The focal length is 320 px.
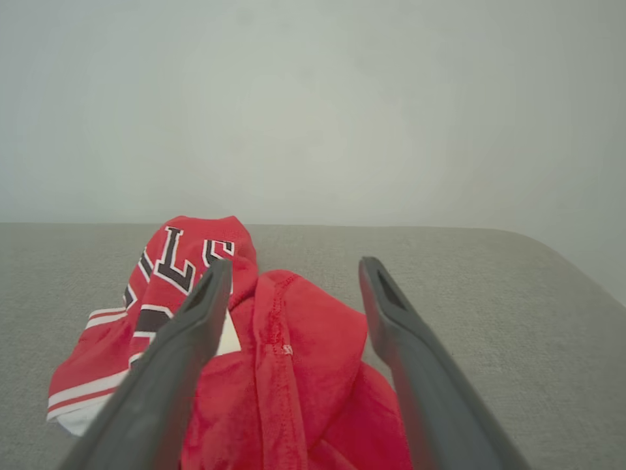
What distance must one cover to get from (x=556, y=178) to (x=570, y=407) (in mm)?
518

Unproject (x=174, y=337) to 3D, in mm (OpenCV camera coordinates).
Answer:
(-33, 25, 75)

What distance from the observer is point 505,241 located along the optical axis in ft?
1.486

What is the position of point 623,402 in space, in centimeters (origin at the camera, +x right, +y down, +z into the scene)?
(23.1, 12.3, 22.1)

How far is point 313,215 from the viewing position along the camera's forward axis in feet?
2.095

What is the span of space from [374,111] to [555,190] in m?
0.378

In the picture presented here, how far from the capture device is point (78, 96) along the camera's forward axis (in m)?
0.550

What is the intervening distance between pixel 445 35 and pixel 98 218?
708 millimetres

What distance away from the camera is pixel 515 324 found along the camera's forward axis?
28.7 centimetres

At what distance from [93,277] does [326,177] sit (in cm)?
40.9

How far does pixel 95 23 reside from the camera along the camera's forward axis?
50.7 cm

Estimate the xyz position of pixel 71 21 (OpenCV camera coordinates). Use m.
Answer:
(-0.380, -0.337, 0.506)

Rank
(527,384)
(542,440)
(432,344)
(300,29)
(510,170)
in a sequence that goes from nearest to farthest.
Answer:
(432,344) < (542,440) < (527,384) < (300,29) < (510,170)

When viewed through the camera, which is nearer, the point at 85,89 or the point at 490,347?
the point at 490,347

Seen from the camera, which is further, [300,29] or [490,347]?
[300,29]

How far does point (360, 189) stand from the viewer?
0.615 meters

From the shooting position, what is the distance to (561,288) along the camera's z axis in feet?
1.143

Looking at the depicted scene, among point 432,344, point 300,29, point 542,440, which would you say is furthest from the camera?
point 300,29

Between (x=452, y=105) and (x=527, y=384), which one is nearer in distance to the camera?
(x=527, y=384)

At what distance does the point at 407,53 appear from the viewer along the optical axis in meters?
0.525

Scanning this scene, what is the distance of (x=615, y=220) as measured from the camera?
2.053ft

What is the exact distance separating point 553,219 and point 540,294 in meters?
0.390
